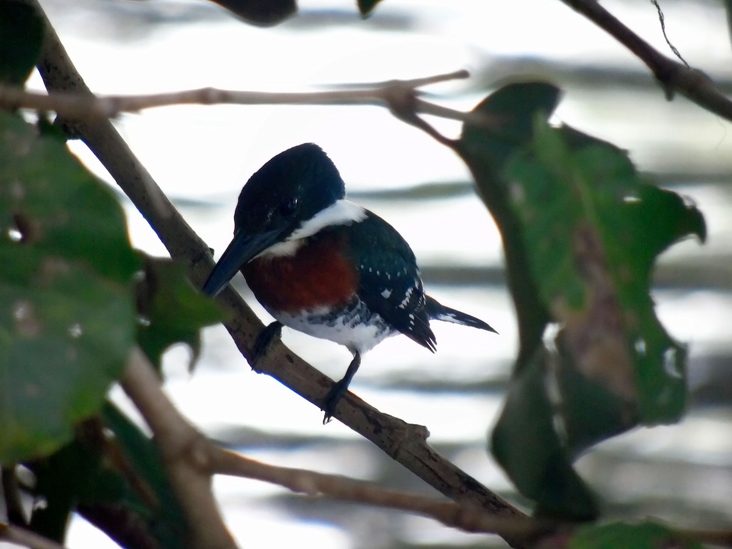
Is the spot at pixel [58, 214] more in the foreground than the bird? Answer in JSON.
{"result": true}
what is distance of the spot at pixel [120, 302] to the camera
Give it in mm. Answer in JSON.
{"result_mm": 272}
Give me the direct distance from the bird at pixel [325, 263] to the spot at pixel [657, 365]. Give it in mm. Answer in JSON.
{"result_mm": 277}
